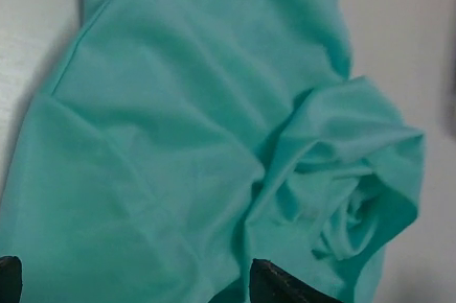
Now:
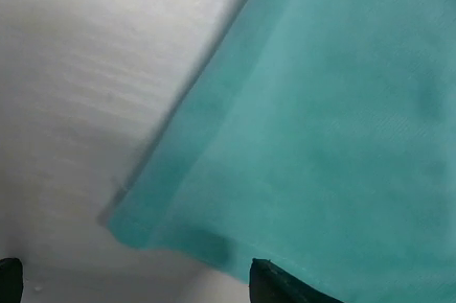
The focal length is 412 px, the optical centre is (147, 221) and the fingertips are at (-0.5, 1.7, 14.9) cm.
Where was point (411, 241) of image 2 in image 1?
[148, 279]
